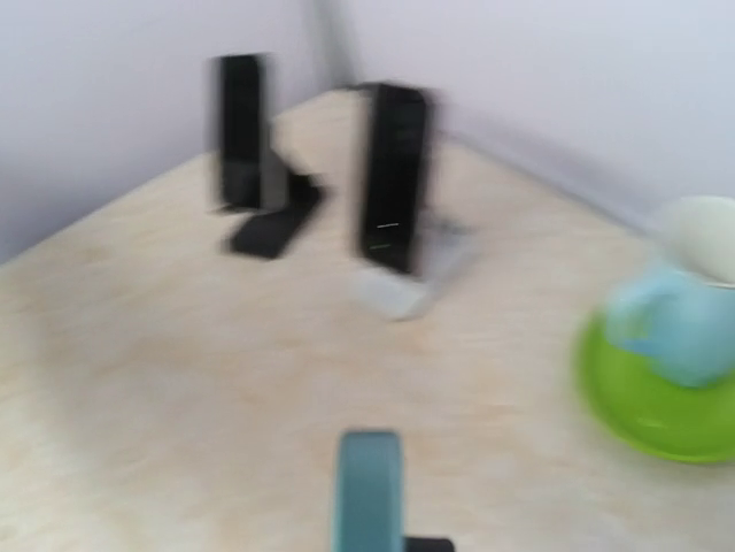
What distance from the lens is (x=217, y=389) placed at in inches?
17.87

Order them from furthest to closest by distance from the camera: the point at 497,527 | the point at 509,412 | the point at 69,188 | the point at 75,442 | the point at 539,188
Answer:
the point at 69,188, the point at 539,188, the point at 75,442, the point at 509,412, the point at 497,527

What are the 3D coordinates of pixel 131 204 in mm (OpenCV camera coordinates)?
(-285, -90, 695)

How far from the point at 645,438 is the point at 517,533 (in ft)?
0.338

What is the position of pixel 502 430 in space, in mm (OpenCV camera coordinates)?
(94, 103, 381)

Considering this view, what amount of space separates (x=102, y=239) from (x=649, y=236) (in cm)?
58.0

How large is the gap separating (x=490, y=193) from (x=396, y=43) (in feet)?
0.860

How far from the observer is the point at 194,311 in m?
0.527

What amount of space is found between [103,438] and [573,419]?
0.354m

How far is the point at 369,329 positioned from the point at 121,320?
0.245m

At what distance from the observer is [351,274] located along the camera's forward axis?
1.718 ft

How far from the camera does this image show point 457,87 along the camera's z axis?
0.653 m

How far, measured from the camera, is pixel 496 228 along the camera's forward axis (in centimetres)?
53.4

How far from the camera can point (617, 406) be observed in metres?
0.369

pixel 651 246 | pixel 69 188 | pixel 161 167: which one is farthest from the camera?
pixel 161 167

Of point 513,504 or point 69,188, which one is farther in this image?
point 69,188

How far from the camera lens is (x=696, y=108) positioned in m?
0.407

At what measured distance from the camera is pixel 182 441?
422 millimetres

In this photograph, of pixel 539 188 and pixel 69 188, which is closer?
pixel 539 188

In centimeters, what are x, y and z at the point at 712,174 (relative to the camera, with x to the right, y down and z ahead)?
(28.1, -8.2, 42.4)

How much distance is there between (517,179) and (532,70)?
11.0 centimetres

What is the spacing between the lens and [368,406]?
1.368 ft

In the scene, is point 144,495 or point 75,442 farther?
point 75,442
